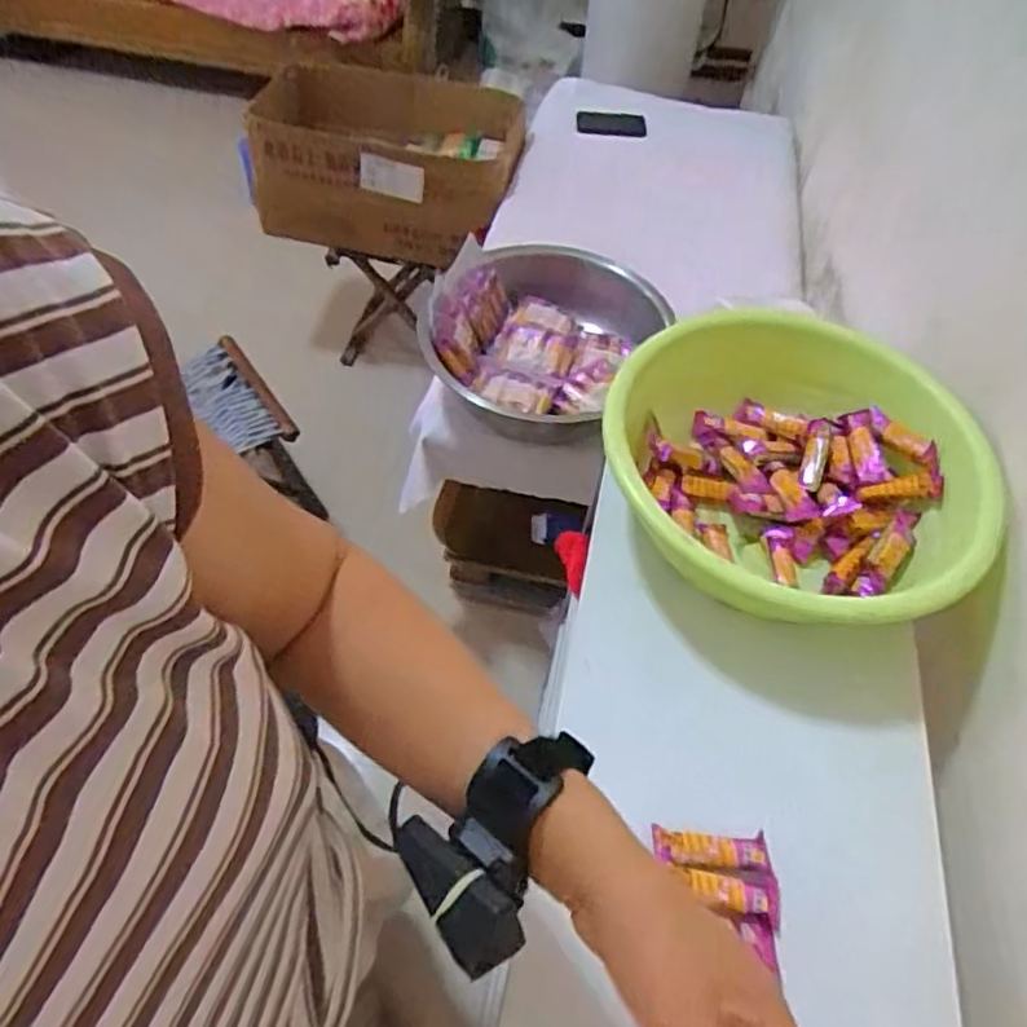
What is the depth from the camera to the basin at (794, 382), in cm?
69.0
